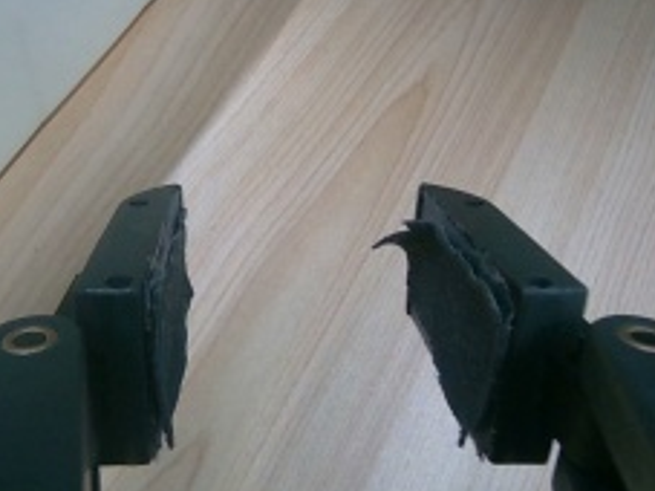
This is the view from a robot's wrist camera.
Give me the direct distance from the spot at (307, 249) to the spot at (549, 171). [millimeters]
Answer: 90
Please identify which of the spot at (113, 53) and the spot at (532, 365) is nearest the camera.
Answer: spot at (532, 365)
How much distance separates the camera from the spot at (549, 171), in millimeters?
Answer: 220
What depth would a depth sensor at the camera report for the spot at (526, 223), in millimeters?
Answer: 209
